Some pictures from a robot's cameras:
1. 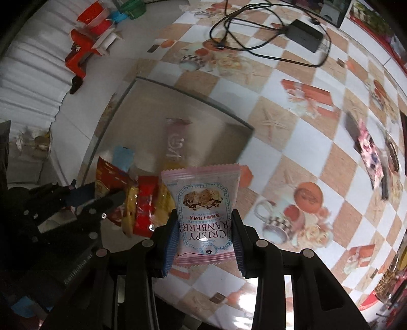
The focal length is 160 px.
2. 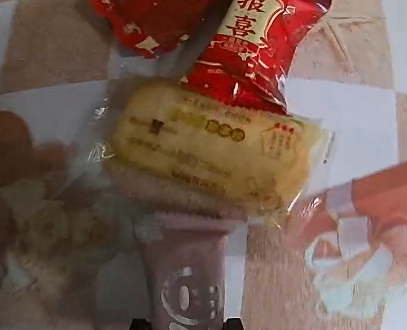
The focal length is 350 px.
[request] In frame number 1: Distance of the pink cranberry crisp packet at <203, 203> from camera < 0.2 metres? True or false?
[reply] True.
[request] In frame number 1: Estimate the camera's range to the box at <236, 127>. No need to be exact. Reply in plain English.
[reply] 0.20 metres.
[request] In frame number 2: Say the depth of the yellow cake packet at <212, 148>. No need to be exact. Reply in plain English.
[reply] I'd say 0.13 metres.
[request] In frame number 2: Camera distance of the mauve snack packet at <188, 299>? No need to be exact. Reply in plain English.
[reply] Estimated at 0.12 metres.
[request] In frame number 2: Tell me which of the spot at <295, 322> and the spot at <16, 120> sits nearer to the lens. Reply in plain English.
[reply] The spot at <295, 322>, I think.
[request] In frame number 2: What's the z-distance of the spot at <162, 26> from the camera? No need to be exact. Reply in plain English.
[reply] The depth is 0.15 metres.
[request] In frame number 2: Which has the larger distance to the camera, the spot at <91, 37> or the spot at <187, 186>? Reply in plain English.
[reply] Farther: the spot at <91, 37>
